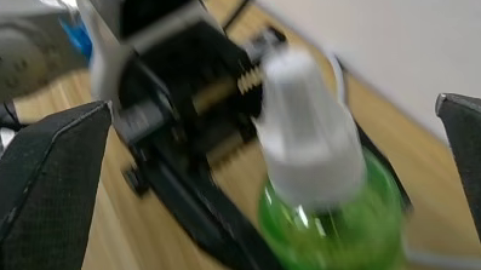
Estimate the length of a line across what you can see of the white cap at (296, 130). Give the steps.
Real size ~ 2.7 cm
Edge pixels: (261, 140), (351, 117)
Size in pixels = sqrt((351 - 261)**2 + (140 - 117)**2) = 93 px
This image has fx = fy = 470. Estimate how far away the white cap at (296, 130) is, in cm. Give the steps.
Depth = focal length * real size / size in pixels = 470 * 2.7 / 93 = 13.6 cm
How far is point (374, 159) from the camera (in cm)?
16.2
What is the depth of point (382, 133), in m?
0.382
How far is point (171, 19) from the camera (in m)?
0.190
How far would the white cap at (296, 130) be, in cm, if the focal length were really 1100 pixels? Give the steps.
Depth = focal length * real size / size in pixels = 1100 * 2.7 / 93 = 31.9 cm
